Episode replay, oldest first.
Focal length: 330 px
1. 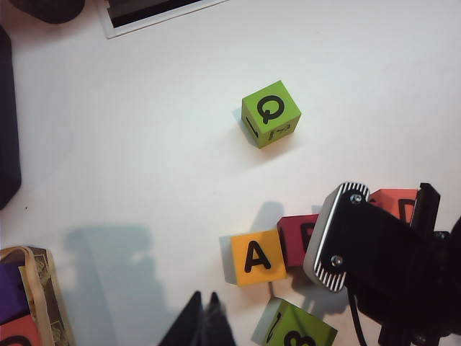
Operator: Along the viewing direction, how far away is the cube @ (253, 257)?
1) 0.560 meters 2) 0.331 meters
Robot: 2
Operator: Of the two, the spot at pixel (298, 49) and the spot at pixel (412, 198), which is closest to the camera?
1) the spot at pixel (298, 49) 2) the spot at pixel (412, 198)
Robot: 2
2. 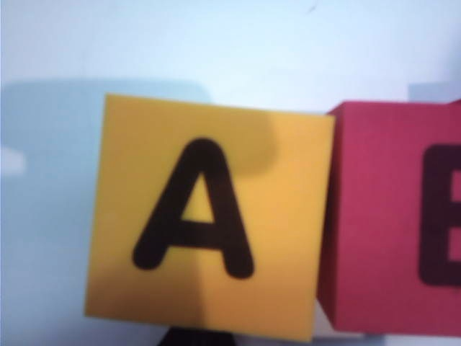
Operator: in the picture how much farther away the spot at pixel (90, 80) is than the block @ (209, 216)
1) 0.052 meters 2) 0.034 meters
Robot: 1
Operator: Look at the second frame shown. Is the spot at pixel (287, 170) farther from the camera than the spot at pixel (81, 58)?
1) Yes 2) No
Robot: 2
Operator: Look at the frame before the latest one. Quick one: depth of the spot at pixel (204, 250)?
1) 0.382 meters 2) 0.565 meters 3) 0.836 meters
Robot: 1
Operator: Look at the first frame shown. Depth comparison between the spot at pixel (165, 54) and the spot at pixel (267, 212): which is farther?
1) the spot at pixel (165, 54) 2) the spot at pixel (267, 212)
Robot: 1
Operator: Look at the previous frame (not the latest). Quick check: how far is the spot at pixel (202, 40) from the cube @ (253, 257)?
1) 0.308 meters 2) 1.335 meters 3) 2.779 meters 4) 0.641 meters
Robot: 1
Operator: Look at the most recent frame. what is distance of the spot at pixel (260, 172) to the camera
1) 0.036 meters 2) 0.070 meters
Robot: 2
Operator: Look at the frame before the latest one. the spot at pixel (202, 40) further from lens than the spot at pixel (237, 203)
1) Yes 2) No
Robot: 1
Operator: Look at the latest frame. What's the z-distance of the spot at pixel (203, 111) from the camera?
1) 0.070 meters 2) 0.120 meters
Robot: 1
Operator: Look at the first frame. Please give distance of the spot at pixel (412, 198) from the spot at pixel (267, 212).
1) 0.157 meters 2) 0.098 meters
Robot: 1
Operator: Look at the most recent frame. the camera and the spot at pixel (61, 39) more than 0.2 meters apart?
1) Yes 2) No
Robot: 2
